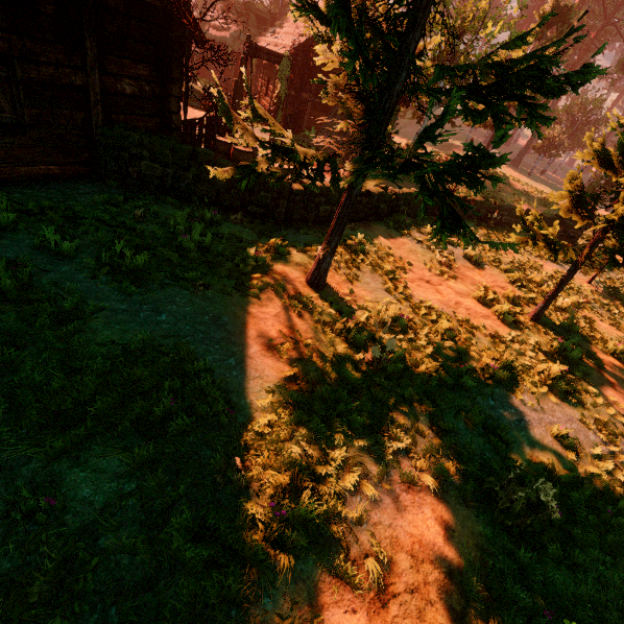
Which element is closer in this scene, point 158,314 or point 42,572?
point 42,572

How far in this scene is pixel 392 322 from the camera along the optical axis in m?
6.65

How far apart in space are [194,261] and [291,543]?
4965 mm

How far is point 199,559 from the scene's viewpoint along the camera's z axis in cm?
286

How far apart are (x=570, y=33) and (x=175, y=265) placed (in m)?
6.70

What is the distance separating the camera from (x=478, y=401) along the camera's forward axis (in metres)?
5.88

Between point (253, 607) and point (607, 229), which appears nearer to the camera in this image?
point (253, 607)

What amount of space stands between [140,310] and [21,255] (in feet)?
7.12

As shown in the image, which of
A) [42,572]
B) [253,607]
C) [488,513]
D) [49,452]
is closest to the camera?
[42,572]

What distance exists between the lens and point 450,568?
362cm

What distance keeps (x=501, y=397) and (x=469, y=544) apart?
304 cm

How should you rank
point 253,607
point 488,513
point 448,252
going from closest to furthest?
point 253,607
point 488,513
point 448,252

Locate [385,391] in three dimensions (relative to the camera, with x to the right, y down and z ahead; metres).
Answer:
(1.16, 1.25, 5.22)

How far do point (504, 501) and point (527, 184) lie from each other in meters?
34.4

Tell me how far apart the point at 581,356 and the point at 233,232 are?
9.05 meters

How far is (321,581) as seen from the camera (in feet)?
10.1

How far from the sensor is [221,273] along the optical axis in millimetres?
6327

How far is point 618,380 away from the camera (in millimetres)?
7924

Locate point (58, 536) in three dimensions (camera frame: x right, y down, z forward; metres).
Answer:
(-2.05, 1.82, 2.67)

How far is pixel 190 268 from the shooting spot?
6.21 metres

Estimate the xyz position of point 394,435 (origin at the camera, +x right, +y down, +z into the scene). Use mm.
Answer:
(1146, 1708, 4577)

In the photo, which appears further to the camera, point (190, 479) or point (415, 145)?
point (415, 145)

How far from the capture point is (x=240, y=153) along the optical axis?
1021 centimetres
